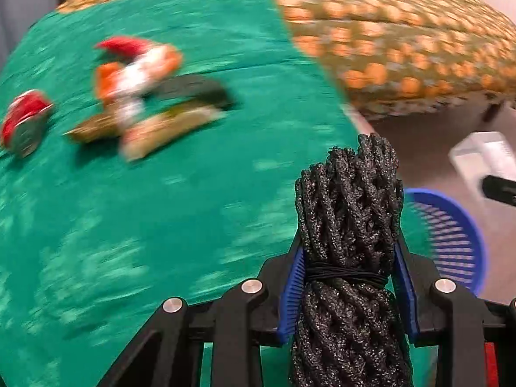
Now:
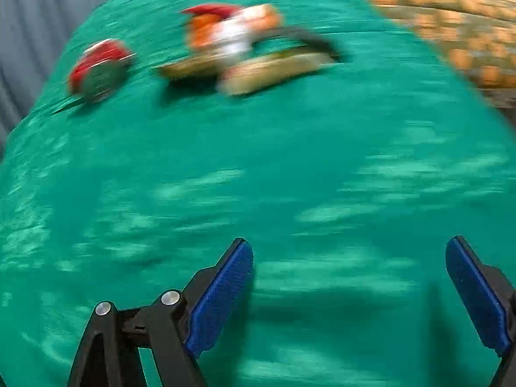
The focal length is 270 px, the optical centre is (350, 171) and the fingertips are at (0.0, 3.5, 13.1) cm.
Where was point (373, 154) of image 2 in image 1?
[249, 222]
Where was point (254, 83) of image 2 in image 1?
[148, 146]
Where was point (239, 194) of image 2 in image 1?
[140, 266]
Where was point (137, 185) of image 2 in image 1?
[64, 254]
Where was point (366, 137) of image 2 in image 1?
[245, 202]
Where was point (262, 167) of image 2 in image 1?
[155, 238]
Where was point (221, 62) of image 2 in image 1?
[119, 125]
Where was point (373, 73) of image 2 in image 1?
[264, 121]
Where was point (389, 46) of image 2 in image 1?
[288, 82]
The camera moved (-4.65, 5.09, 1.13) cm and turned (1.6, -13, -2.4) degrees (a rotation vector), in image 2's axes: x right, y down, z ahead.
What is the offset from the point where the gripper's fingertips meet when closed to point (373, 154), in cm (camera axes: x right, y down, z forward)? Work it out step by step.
Match in image 1: (249, 222)
Lens distortion: small
Corrected for the turn = (249, 222) rotated by (-1.6, 13, 2.4) degrees = (312, 224)
Disparity in y = 224 − 154 = 70 px
Pixels from centre = 224 − 171 = 53 px
Depth = (focal length × move down − pixels from centre × move ahead) / disparity = (270 × 5.09 − 53 × 1.13) / 70 = (1374.3 − 59.89) / 70 = 1314.41 / 70 = 18.8 cm
Right of the camera = (x − centre x) × depth / focal length = (373 − 350) × 18.8 / 270 = 1.6 cm
Down from the camera = (y − centre y) × depth / focal length = (154 − 171) × 18.8 / 270 = -1.2 cm
From the fingertips = (right, down, depth) − fingertips = (1.6, -1.2, 18.8) − (0.0, 3.5, 13.1) = (1.6, -4.7, 5.7) cm
Is that point where the fingertips would close? no
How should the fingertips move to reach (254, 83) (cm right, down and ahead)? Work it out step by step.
Match in image 1: (148, 146)
Lens distortion: significant, but it mostly cancels in the depth
Corrected for the turn = (148, 146) rotated by (-1.6, 13, 2.4) degrees = (232, 150)
Disparity in y = 150 − 83 = 67 px
Pixels from centre = 150 − 171 = -21 px
Depth = (focal length × move down − pixels from centre × move ahead) / disparity = (270 × 5.09 − (-21) × 1.13) / 67 = (1374.3 − (-23.73)) / 67 = 1398.03 / 67 = 20.9 cm
Right of the camera ≈ -8.0 cm
Down from the camera ≈ -7.5 cm
From the fingertips = (right, down, depth) − fingertips = (-8.0, -7.5, 20.9) − (0.0, 3.5, 13.1) = (-8.0, -11.0, 7.8) cm
Is that point where the fingertips would close? no
